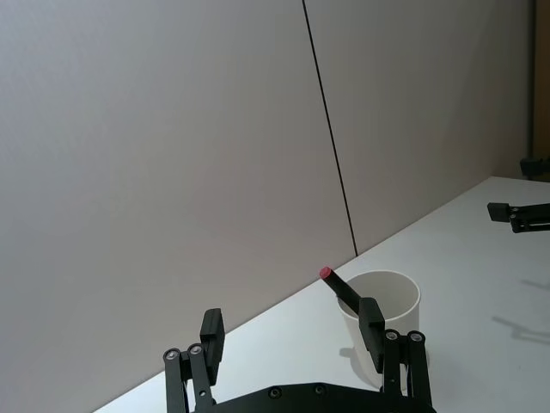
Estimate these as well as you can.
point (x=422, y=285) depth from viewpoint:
0.57 m.
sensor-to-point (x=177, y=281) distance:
0.53 m.
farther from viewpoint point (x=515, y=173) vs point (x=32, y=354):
Point (x=515, y=173).
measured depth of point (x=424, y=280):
0.57 m.
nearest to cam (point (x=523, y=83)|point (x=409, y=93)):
Point (x=409, y=93).
